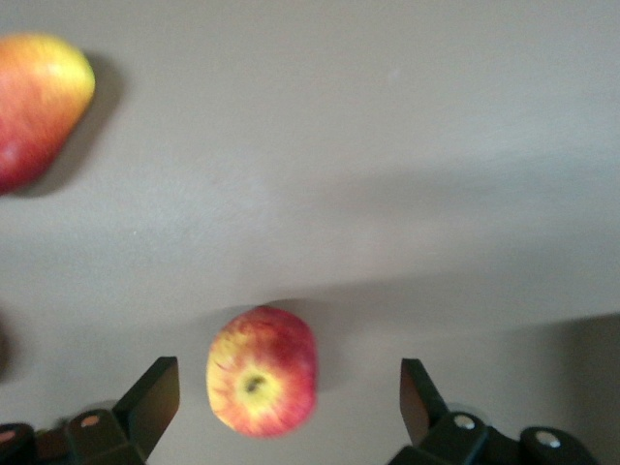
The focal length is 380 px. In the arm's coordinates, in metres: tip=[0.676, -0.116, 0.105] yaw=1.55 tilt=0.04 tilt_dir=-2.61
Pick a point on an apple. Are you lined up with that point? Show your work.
Apple: at (262, 365)
Where the gripper would land: (297, 339)
Gap right in the image ~ -0.020 m
Gap up in the image ~ -0.011 m
Image right, in the arm's axes = (cos(yaw), sin(yaw)) = (cos(1.55), sin(1.55)) = (0.021, 1.000)
Image up, in the arm's axes = (-sin(yaw), cos(yaw)) = (-1.000, 0.021)
Move = gap right * image right + gap up * image up = -0.020 * (0.021, 1.000) + (-0.011) * (-1.000, 0.021) = (0.011, -0.020) m
New position = tip + move = (0.676, -0.116) + (0.011, -0.020) = (0.687, -0.136) m
Distance to move = sqrt(0.011**2 + (-0.020)**2) = 0.023 m
Lined up (within 0.02 m)? 0.023 >= 0.02, so no
